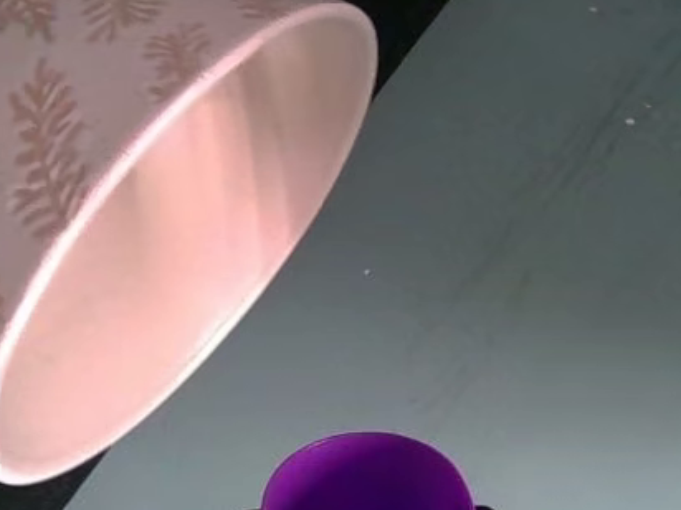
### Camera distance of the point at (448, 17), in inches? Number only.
30.8

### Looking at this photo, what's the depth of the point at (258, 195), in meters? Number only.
0.210

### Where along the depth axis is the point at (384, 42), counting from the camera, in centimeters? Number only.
41.0

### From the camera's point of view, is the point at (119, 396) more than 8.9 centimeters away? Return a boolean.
True

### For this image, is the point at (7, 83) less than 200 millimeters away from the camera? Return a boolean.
True

